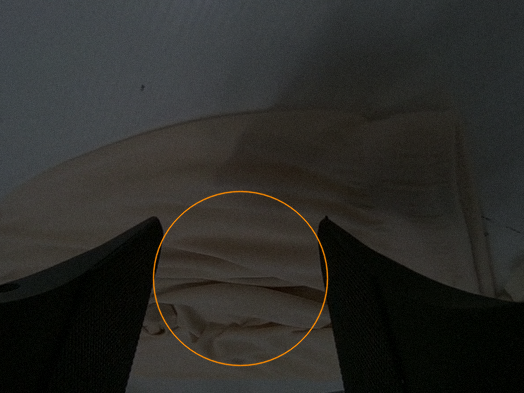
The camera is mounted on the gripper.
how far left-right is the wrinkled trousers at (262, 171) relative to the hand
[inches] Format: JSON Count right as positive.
{"right_in": 0.4}
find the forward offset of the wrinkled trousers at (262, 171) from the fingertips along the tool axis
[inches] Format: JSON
{"estimate_in": 1.6}
